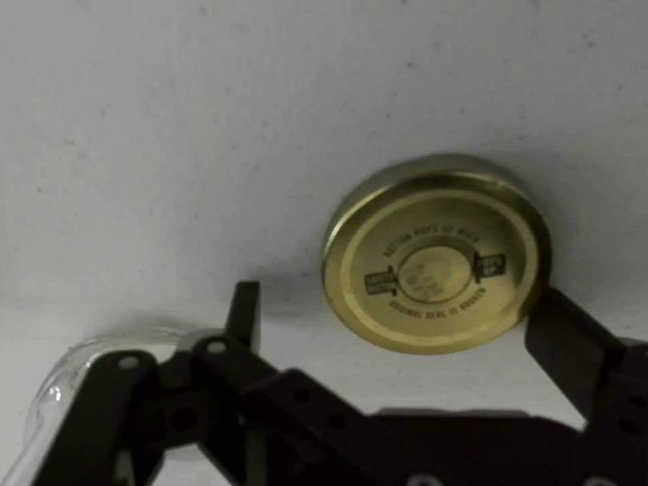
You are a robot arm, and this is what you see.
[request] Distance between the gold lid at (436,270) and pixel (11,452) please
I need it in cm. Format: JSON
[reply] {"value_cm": 20.6}
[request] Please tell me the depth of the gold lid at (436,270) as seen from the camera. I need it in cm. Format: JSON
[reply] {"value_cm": 14.6}
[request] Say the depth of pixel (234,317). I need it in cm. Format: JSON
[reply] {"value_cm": 13.0}
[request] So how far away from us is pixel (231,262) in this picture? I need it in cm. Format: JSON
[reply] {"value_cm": 15.7}
